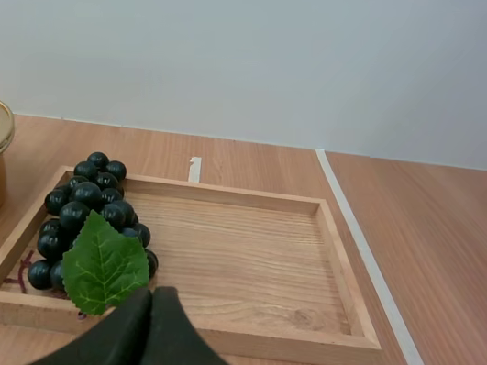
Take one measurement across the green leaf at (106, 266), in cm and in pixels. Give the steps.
Real size ≈ 5.0 cm
Opposite edges: (79, 309), (126, 237)
Size in the image = sqrt((126 - 79)^2 + (309 - 237)^2) = 86 px
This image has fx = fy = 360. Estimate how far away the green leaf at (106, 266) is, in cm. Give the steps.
Distance from the camera = focal length * real size / size in the image = 360 * 5.0 / 86 = 20.9 cm
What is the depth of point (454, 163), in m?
0.478
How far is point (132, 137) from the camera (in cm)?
45.8
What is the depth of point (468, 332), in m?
0.264
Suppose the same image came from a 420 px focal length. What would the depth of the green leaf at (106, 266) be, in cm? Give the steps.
Distance from the camera = focal length * real size / size in the image = 420 * 5.0 / 86 = 24.4 cm
